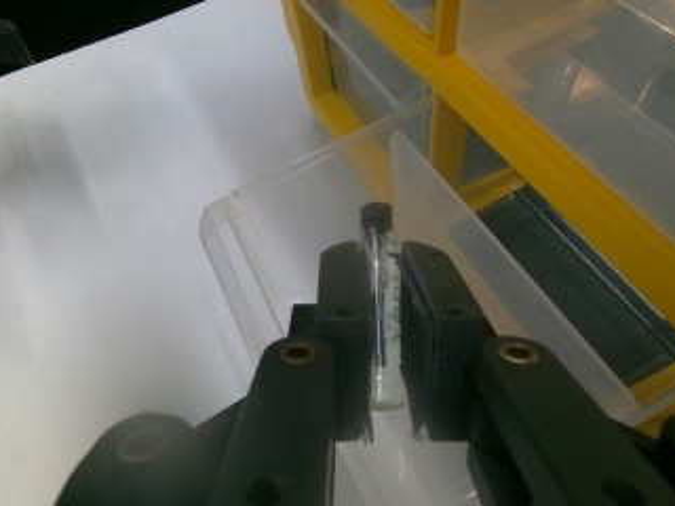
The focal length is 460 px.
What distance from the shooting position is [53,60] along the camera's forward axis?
1.328ft

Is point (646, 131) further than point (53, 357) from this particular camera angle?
No

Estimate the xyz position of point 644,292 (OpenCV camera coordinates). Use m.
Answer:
(0.075, 0.010, 0.111)

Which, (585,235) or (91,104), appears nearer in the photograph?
(585,235)

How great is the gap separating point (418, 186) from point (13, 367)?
0.783ft

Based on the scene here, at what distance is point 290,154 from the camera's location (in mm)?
305

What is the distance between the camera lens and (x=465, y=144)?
0.198 metres

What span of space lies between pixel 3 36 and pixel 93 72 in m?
0.127

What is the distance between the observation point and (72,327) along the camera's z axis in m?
0.258

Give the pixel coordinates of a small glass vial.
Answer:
[376, 239]

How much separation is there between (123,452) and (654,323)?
22.8 cm

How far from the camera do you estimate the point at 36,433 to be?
229mm

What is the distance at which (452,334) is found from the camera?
0.072 meters

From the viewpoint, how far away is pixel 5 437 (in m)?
0.230

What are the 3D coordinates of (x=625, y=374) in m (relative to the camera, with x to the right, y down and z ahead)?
(0.126, 0.053, 0.199)

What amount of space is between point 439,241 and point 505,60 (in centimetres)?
6.7

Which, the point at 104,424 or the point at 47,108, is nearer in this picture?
the point at 104,424

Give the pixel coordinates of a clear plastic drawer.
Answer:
(245, 226)

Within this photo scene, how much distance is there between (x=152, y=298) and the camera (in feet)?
0.858
